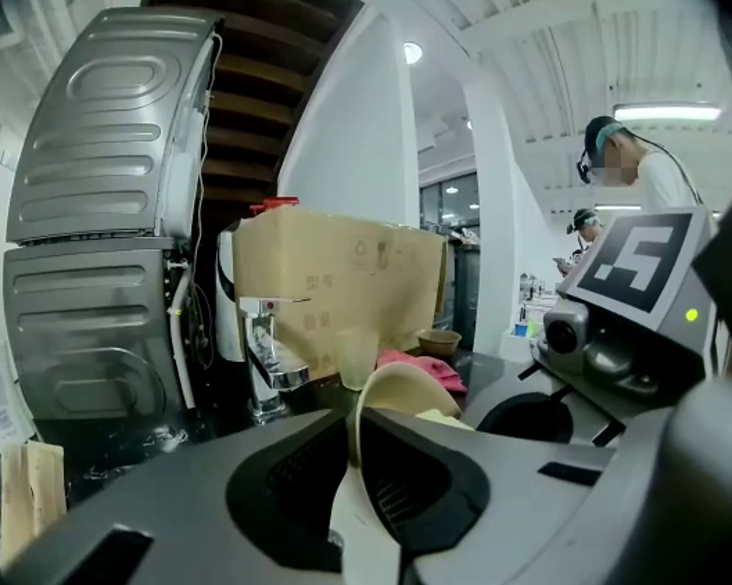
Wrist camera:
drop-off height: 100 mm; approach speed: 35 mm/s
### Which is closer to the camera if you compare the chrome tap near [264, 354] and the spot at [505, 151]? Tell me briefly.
The closer one is the chrome tap near [264, 354].

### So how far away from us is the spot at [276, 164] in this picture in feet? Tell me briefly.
The camera is 5.1 ft from the spot at [276, 164].

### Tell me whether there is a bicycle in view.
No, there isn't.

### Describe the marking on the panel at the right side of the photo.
It is a blocky black-and-white square pattern, like a fiducial marker.

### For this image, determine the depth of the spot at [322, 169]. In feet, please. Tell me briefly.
4.2 ft or so.

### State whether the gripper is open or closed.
Mostly closed, gripping an object.

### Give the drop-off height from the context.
100 mm

